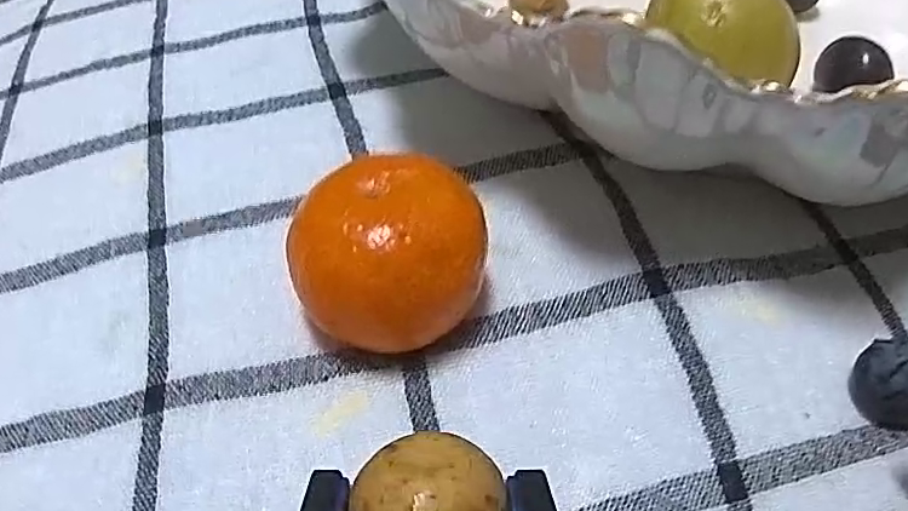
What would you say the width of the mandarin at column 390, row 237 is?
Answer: 4.2 cm
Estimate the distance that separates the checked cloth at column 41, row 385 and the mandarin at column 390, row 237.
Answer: 9.5 cm
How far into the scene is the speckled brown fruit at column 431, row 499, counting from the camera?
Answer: 10.7 cm
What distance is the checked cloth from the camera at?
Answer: 16.5 cm
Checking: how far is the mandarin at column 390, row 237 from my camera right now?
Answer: 14.9 cm
